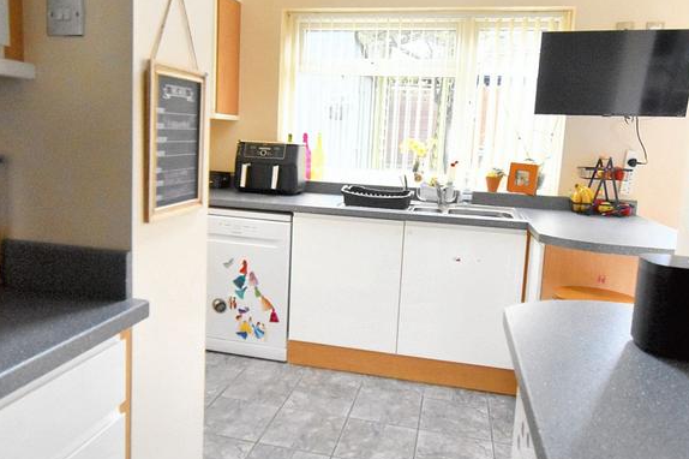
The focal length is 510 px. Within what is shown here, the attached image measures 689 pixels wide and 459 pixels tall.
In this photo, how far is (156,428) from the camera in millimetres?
1282

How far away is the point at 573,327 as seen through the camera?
111 cm

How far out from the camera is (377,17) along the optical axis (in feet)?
10.5

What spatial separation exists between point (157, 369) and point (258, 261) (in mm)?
1540

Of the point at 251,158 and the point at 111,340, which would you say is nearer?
the point at 111,340

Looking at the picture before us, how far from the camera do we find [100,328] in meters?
0.98

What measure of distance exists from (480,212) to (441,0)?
131 cm

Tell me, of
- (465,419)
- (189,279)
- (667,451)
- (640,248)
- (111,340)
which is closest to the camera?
(667,451)

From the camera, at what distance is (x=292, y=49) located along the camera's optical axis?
10.9 ft

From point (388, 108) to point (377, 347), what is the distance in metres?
1.50

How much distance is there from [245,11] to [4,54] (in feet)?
8.16

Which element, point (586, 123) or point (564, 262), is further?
point (586, 123)

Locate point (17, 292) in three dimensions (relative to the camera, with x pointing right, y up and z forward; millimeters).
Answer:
(-744, -140, 1141)

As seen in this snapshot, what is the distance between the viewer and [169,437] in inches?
53.3

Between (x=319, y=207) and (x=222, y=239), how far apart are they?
0.58 m

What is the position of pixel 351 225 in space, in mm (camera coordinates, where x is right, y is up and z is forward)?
(26, 29, 2683)

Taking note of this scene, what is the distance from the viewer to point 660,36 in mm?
2529

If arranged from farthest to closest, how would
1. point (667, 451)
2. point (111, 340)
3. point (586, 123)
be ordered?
point (586, 123), point (111, 340), point (667, 451)

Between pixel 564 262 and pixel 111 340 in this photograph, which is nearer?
pixel 111 340

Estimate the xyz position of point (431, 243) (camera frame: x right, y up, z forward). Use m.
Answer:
(0.43, -0.06, 2.61)

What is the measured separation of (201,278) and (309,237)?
4.22 ft

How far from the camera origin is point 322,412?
2.44m

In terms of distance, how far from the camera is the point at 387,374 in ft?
9.25
